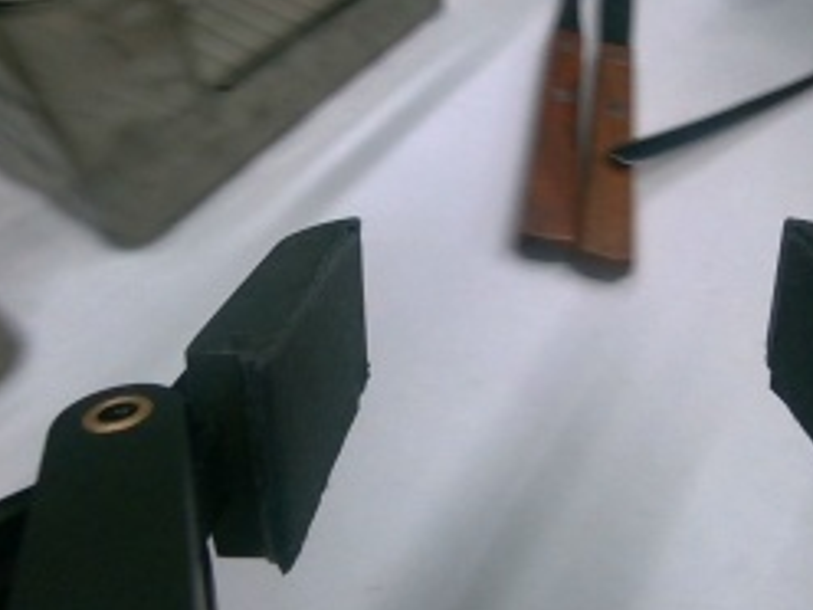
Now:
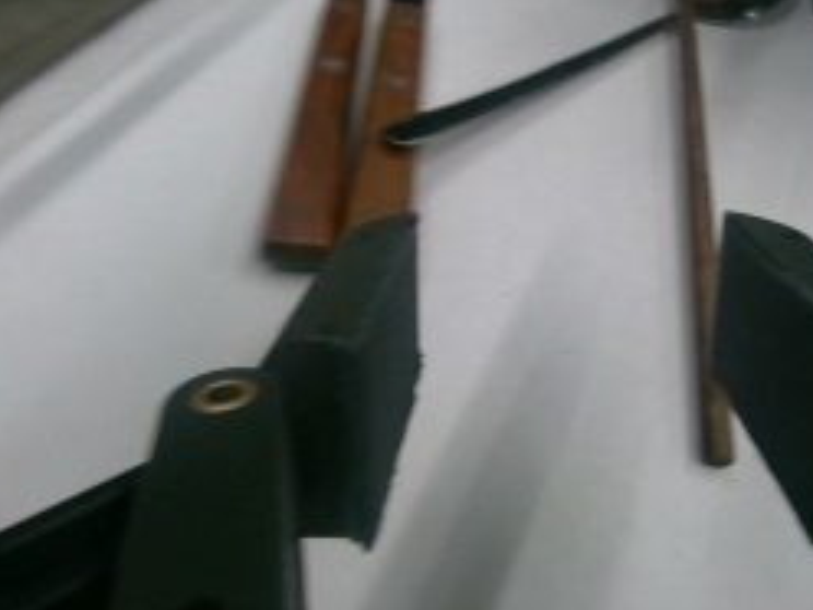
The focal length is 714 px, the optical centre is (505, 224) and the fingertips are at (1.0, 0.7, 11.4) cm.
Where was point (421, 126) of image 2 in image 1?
[637, 149]
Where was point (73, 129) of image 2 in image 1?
[359, 138]
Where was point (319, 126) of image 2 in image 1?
[556, 145]
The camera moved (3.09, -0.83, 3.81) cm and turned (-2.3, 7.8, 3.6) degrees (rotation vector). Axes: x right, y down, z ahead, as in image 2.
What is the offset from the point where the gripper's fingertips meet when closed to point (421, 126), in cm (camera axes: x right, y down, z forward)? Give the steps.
Same point in image 1: (637, 149)
Lens distortion: small
Corrected for the turn = (637, 149) rotated by (2.3, -7.8, -3.6) degrees = (533, 116)
Parallax in x = 533 - 421 = 112 px
Pixels from centre = 533 - 505 = 28 px
Depth = (focal length * move right - pixels from centre * move ahead) / parallax = (714 * 3.09 - 28 * 3.81) / 112 = (2206.26 - 106.68) / 112 = 2099.58 / 112 = 18.7 cm
Right of the camera = (x - centre x) * depth / focal length = (421 - 505) * 18.7 / 714 = -2.2 cm
Down from the camera = (y - centre y) * depth / focal length = (126 - 224) * 18.7 / 714 = -2.6 cm
From the fingertips = (right, down, depth) - fingertips = (-2.2, -2.6, 18.7) - (1.0, 0.7, 11.4) = (-3.2, -3.3, 7.3) cm
Between the fingers? no
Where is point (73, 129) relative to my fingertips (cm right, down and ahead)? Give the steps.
Same point in image 1: (359, 138)
Lens distortion: small
Corrected for the turn = (359, 138) rotated by (2.3, -7.8, -3.6) degrees = (247, 118)
Parallax in x = 247 - 73 = 174 px
Pixels from centre = 247 - 505 = -258 px
Depth = (focal length * move right - pixels from centre * move ahead) / parallax = (714 * 3.09 - (-258) * 3.81) / 174 = (2206.26 - (-982.98)) / 174 = 3189.24 / 174 = 18.3 cm
Right of the camera = (x - centre x) * depth / focal length = (73 - 505) * 18.3 / 714 = -11.1 cm
Down from the camera = (y - centre y) * depth / focal length = (129 - 224) * 18.3 / 714 = -2.4 cm
From the fingertips = (right, down, depth) - fingertips = (-11.1, -2.4, 18.3) - (1.0, 0.7, 11.4) = (-12.1, -3.1, 6.9) cm
Between the fingers? no
